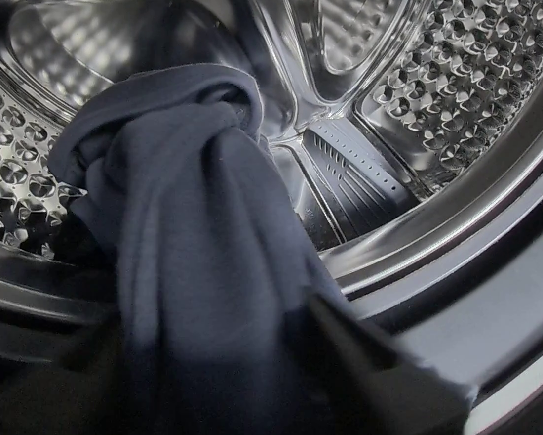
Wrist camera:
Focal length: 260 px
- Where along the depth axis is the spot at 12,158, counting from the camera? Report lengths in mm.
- It's roughly 136 millimetres from the lens.
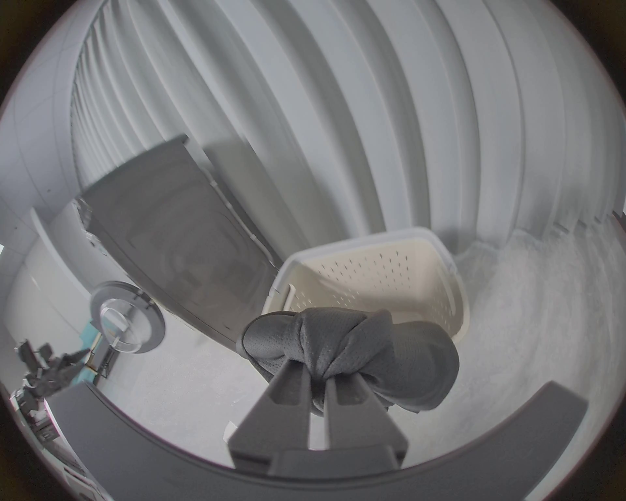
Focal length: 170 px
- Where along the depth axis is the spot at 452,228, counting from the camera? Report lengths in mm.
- It's roughly 528 millimetres from the lens.
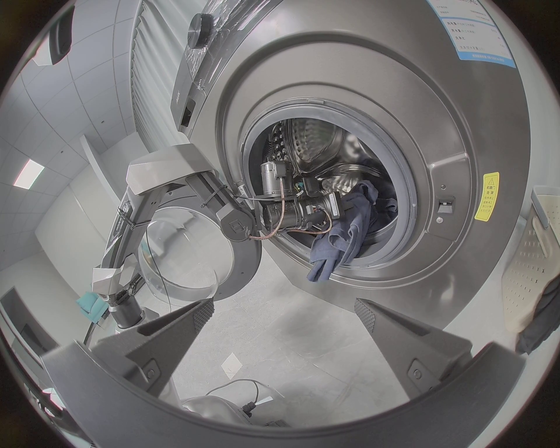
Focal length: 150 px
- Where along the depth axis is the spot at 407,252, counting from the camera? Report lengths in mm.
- It's roughly 182 millimetres from the lens.
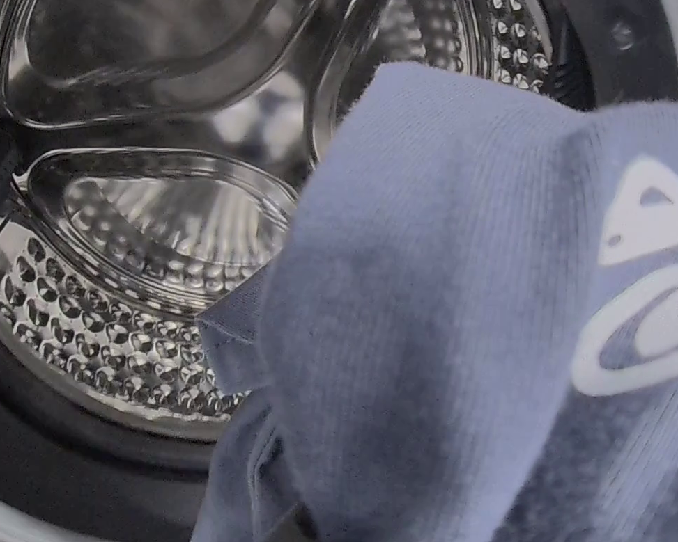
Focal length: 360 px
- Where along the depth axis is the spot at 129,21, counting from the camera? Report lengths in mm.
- It's roughly 250 millimetres from the lens.
